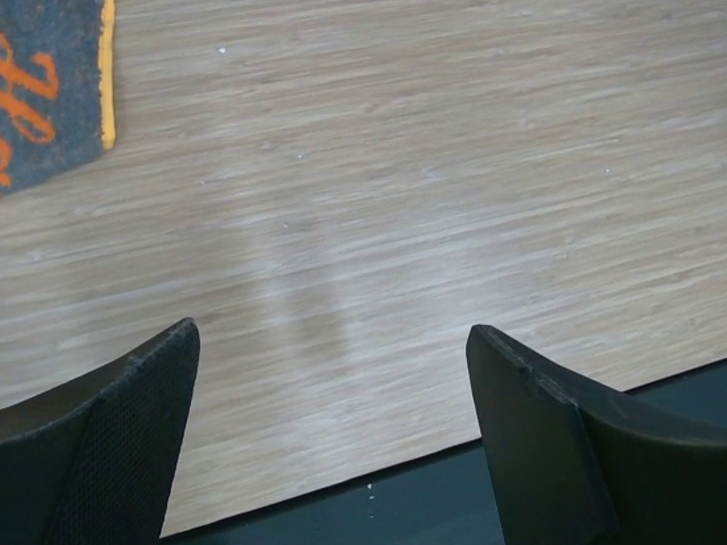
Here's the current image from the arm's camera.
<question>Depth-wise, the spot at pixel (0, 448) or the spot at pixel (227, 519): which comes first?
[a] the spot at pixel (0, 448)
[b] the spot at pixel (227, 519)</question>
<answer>a</answer>
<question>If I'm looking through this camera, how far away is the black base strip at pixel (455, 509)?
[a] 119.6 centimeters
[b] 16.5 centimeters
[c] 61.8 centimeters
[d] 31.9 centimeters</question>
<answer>d</answer>
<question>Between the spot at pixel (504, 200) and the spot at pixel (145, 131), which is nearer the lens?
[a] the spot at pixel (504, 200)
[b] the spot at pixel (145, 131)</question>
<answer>b</answer>
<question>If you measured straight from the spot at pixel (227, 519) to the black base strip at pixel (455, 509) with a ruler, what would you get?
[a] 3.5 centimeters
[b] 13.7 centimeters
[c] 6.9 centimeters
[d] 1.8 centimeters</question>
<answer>b</answer>
